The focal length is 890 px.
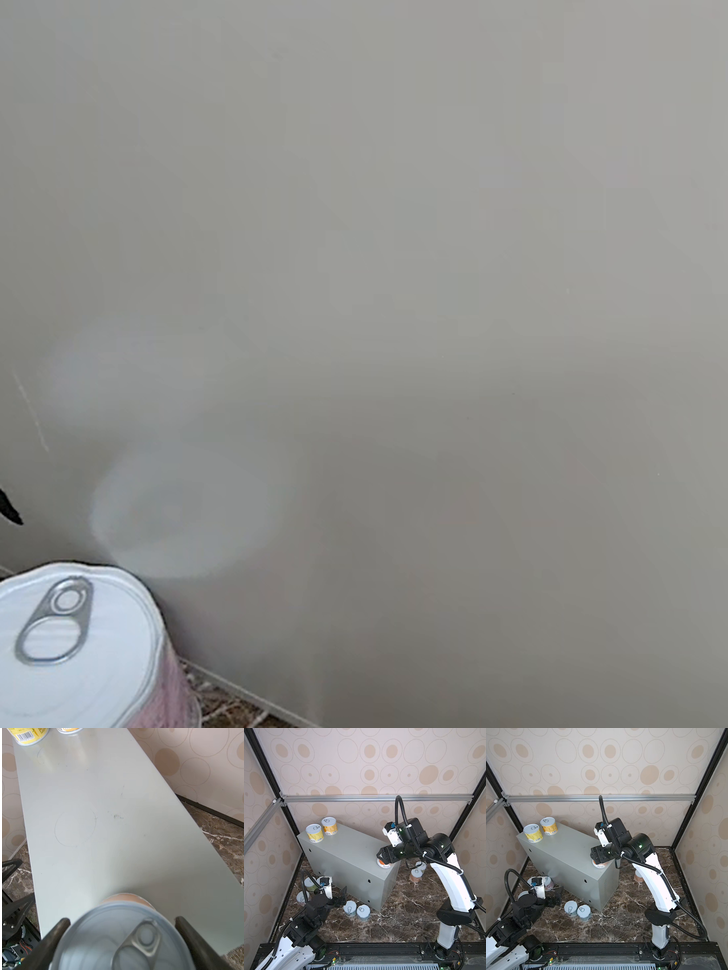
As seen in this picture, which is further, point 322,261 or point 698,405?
point 322,261

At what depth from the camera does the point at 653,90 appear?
0.126 m

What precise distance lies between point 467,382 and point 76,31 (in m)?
0.097

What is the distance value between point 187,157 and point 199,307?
0.132ft

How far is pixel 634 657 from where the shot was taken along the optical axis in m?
0.213

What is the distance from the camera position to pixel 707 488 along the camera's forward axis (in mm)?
165

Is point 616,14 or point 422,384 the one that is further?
point 422,384

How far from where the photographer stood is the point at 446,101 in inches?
5.88

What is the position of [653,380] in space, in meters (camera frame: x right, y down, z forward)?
(0.053, 0.003, 0.157)

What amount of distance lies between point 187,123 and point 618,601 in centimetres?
13.4

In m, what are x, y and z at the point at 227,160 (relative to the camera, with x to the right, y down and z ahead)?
(-0.024, -0.037, 0.189)

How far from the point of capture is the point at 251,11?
0.162 meters

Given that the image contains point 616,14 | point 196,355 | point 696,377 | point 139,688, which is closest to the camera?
point 616,14

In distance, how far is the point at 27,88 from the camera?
21.1cm

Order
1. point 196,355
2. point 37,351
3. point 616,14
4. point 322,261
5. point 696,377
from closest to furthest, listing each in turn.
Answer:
point 616,14
point 696,377
point 322,261
point 196,355
point 37,351

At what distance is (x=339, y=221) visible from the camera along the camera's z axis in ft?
0.592

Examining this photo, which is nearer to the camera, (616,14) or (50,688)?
(616,14)

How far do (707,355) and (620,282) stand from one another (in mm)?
20

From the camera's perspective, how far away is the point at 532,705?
0.255 metres

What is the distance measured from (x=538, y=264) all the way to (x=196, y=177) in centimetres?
7.7

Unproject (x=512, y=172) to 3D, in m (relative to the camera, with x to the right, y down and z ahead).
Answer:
(0.026, -0.030, 0.149)

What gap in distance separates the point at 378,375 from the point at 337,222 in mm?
36

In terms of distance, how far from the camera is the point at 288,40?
16.2cm
